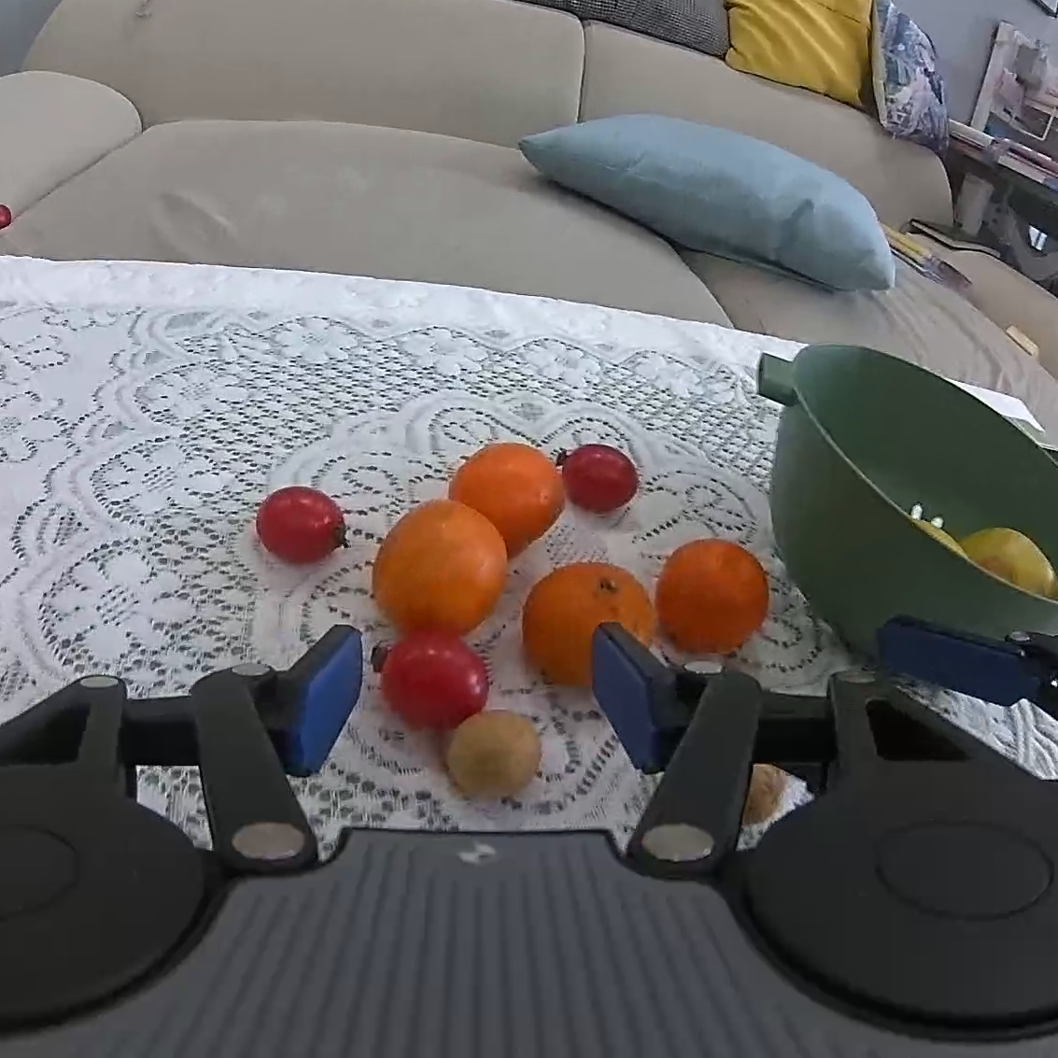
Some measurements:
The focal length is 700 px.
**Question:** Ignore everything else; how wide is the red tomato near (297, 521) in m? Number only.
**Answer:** 0.031

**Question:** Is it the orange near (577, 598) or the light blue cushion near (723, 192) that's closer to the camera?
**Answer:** orange

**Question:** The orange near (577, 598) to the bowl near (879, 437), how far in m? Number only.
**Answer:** 0.248

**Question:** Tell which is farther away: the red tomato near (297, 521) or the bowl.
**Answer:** bowl

